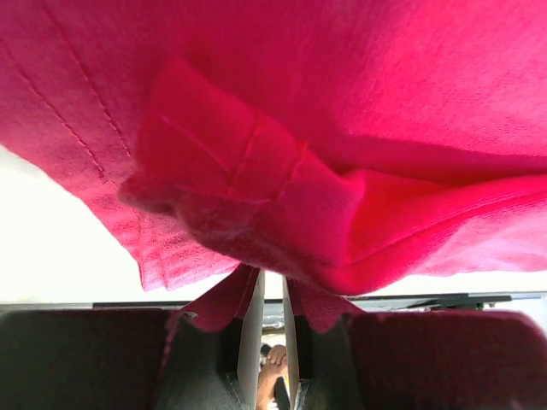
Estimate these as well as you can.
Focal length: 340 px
Depth reading at the surface at (220, 294)? Round it.
Seen from the camera, the surface at (220, 294) lies at a depth of 9 centimetres.
From the camera's point of view, is the surface at (314, 308) or the surface at (397, 319) farther away?
Comparing the surface at (314, 308) and the surface at (397, 319), the more distant object is the surface at (314, 308).
Is the surface at (354, 278) nearer the camera than the surface at (316, 391) is?
No.
How far away from the viewer does the surface at (343, 286) sit? Round it.
From the viewpoint of this photo, the surface at (343, 286) is 9 centimetres away.
How long would a straight line from the surface at (343, 286) to the surface at (314, 308) be? Round it.
The actual distance between the surface at (343, 286) and the surface at (314, 308) is close to 2 centimetres.
Tell me the distance from the camera to the surface at (256, 97). Round it.
The scene depth at the surface at (256, 97) is 8 centimetres.
